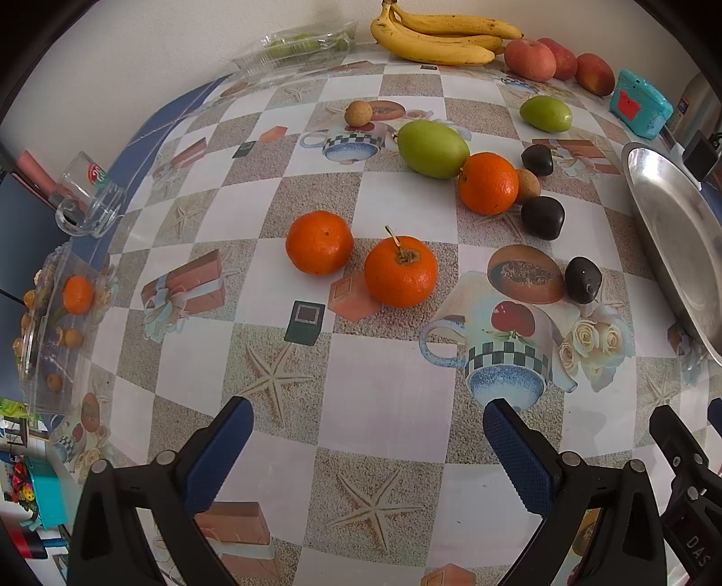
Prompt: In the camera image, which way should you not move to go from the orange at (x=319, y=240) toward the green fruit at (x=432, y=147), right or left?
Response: left

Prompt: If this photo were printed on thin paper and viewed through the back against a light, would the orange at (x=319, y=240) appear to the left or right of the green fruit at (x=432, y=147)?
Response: right

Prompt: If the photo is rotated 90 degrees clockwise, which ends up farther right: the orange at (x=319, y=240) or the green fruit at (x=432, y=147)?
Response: the green fruit

